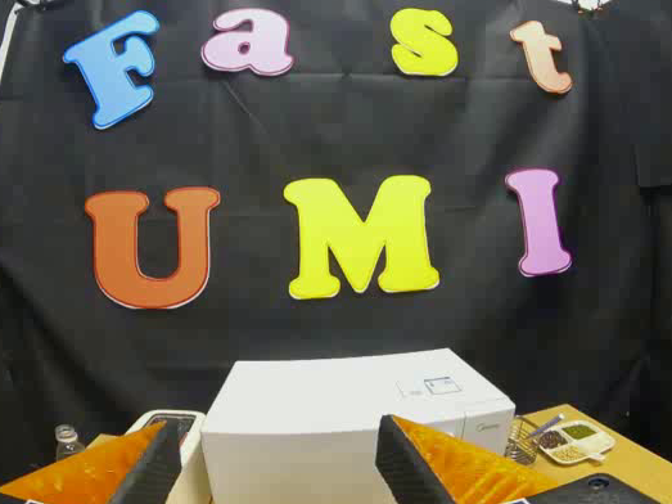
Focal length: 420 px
### What's the camera's distance to the surface at x=467, y=296?
(1) 58.1 inches
(2) 35.6 inches
(3) 95.0 inches
(2) 35.6 inches

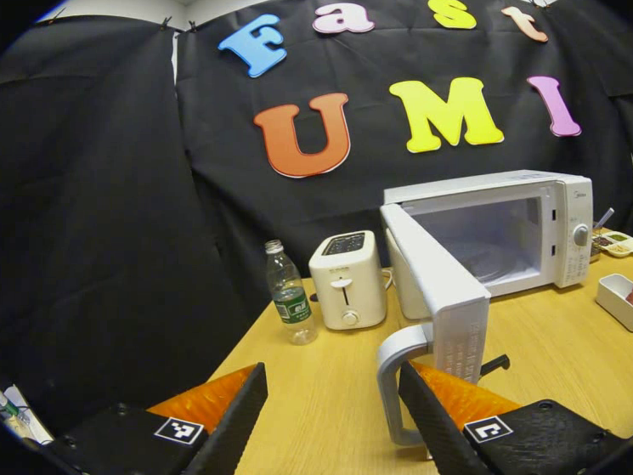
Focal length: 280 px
### What's the camera's distance to the white microwave seen at x=562, y=218?
(1) 12.4 inches
(2) 2.6 inches
(3) 4.4 inches
(4) 7.4 inches
(1) 12.4 inches

